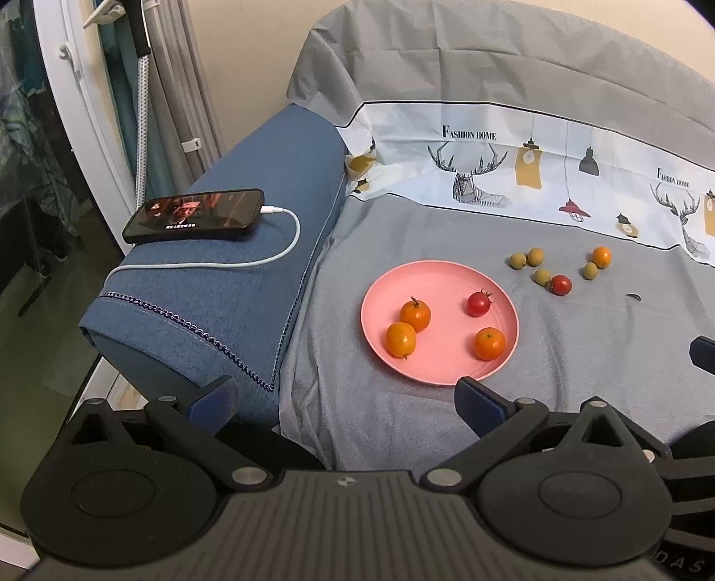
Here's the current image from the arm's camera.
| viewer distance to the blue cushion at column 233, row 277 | 297 millimetres |
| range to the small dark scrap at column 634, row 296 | 405 millimetres |
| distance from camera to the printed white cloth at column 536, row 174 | 629 millimetres |
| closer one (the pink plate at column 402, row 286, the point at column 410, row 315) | the point at column 410, row 315 |
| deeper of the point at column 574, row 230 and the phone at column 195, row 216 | the point at column 574, row 230 |
